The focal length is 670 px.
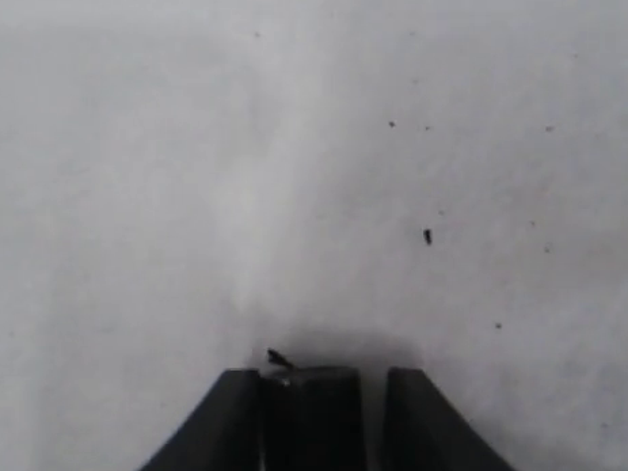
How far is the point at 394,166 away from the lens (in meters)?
0.127

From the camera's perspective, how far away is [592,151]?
4.85 inches

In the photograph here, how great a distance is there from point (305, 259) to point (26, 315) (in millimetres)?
57

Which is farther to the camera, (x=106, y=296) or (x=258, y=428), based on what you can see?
(x=106, y=296)

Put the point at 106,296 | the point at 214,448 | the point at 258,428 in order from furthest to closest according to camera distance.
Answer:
the point at 106,296
the point at 258,428
the point at 214,448

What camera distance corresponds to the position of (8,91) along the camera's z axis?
138 mm

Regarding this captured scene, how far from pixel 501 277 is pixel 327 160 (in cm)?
3.9

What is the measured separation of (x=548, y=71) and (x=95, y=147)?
89mm

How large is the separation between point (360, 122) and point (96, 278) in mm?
60

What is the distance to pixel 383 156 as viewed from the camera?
128 millimetres

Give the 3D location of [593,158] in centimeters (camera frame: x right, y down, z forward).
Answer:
(5.1, -1.4, 12.3)

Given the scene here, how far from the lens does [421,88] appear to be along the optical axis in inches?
5.04

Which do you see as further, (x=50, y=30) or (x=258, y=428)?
(x=50, y=30)

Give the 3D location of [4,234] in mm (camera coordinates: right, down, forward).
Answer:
(-62, 0, 136)

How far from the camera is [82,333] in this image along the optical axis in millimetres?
133

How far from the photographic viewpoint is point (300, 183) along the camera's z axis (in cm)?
12.9

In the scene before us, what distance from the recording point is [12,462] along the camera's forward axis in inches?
5.23

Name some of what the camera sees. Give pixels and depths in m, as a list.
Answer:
- white cloth [289,148]: 0.130 m
